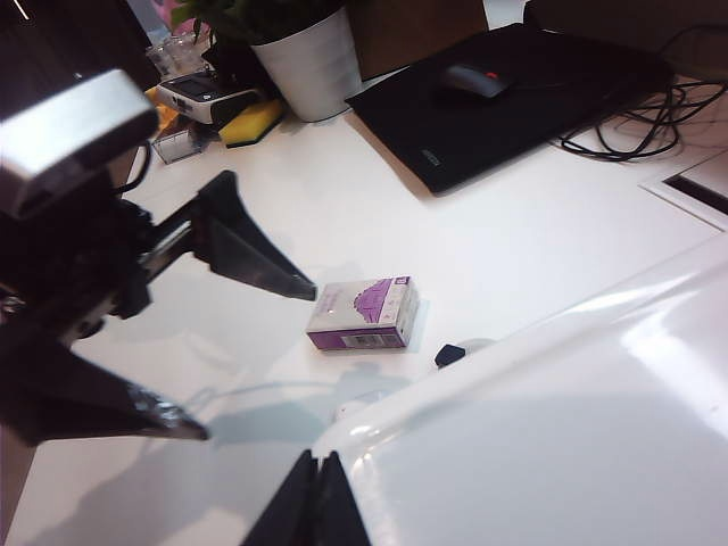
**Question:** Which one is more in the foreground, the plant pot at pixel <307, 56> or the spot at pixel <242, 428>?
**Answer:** The spot at pixel <242, 428>

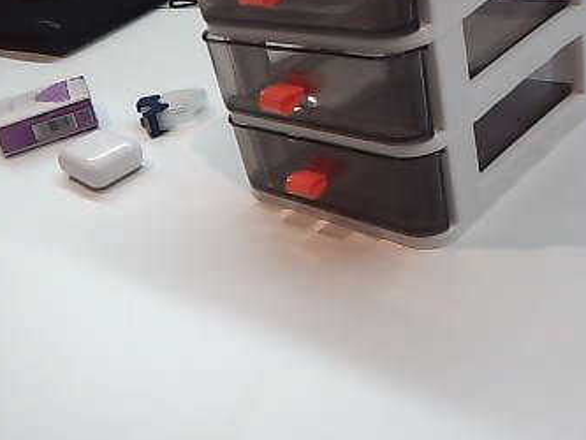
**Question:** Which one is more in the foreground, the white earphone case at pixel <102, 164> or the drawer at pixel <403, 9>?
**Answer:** The drawer

